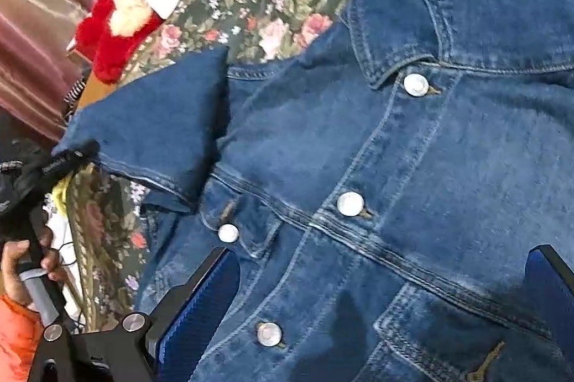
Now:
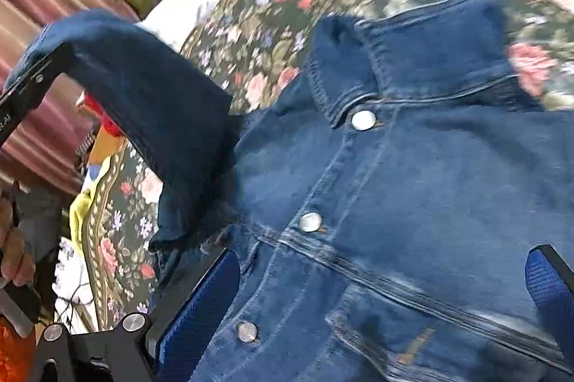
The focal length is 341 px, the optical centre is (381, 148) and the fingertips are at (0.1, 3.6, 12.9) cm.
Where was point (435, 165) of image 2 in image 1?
[506, 148]
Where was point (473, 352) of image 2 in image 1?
[550, 368]
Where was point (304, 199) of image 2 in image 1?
[341, 173]
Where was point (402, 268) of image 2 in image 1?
[467, 267]
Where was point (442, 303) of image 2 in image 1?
[516, 313]
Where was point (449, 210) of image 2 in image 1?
[523, 202]
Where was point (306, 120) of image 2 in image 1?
[340, 76]
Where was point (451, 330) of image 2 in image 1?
[528, 344]
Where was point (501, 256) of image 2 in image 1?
out of view
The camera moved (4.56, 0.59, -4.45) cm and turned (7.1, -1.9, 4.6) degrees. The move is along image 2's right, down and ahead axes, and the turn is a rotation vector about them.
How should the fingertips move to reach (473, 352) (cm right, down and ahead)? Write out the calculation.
Match in image 1: (550, 368)
Lens distortion: too large to triangulate
Depth by eye ≈ 15.2 cm
Right of the camera ≈ 4.9 cm
Down from the camera ≈ 10.8 cm
From the fingertips = (right, down, depth) − fingertips = (4.9, 10.8, 15.2) − (0.1, 3.6, 12.9) = (4.8, 7.2, 2.3) cm
Between the fingers? no
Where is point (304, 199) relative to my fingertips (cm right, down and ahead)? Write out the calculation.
Match in image 1: (341, 173)
Lens distortion: small
Corrected for the turn = (341, 173) rotated by (-7.1, 1.9, -4.6) degrees = (356, 219)
Shift in x = 356 − 304 = 52 px
Pixels from centre = 356 − 381 = -25 px
Depth = (focal length × move right − pixels from centre × move ahead) ÷ shift = (341 × 4.56 − (-25) × (-4.45)) ÷ 52 = (1554.96 − 111.25) ÷ 52 = 1443.71 ÷ 52 = 27.8 cm
Right of the camera ≈ -6.4 cm
Down from the camera ≈ 4.2 cm
From the fingertips = (right, down, depth) − fingertips = (-6.4, 4.2, 27.8) − (0.1, 3.6, 12.9) = (-6.5, 0.6, 14.9) cm
Between the fingers? no
